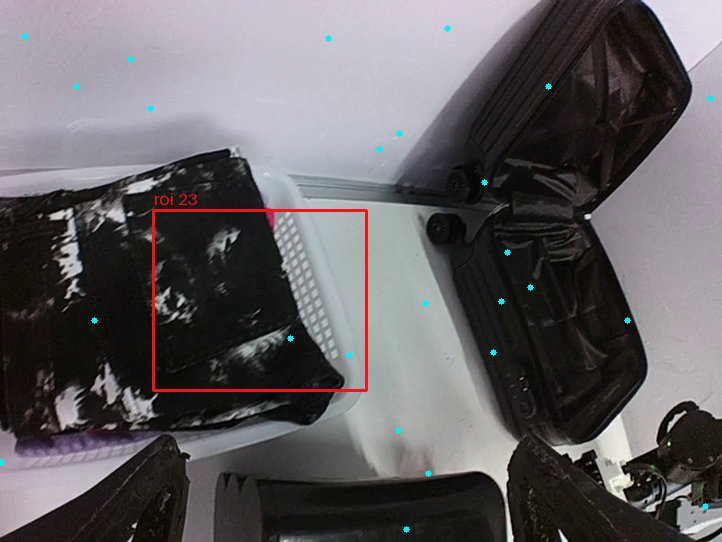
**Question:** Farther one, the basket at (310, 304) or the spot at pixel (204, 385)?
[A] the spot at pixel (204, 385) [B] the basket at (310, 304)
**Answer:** B

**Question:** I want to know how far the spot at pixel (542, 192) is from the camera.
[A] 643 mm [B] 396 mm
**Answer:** A

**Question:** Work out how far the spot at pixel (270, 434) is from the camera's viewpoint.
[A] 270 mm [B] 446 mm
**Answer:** A

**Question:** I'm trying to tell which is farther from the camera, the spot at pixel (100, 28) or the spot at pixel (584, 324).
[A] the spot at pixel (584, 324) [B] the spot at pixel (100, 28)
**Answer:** A

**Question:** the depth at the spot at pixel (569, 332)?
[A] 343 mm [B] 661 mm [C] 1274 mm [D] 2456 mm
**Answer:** B

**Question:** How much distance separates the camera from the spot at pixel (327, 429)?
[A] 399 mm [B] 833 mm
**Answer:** A

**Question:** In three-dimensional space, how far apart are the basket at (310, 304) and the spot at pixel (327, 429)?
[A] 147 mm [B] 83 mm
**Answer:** A

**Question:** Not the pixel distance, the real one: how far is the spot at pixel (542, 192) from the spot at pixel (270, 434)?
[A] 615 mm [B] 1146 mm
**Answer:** A

